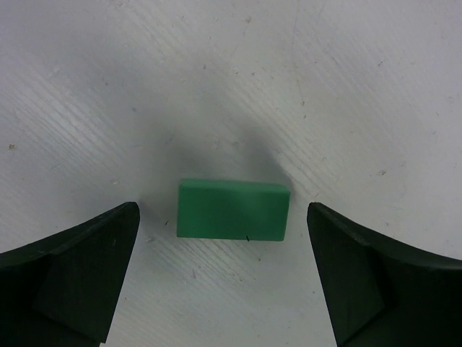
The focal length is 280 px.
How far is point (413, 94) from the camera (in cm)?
15.8
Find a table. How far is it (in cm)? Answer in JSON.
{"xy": [325, 80], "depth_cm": 15.1}
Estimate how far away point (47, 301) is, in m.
0.080
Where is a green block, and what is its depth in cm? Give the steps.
Pixel: (232, 210)
Endpoints: (178, 207), (287, 212)
Apparent span = sqrt((287 - 178)^2 + (212 - 207)^2) = 109 px
True span ≈ 5.8 cm
Distance = focal length * true span / apparent span = 280 * 5.8 / 109 = 14.9 cm
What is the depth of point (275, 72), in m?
0.147
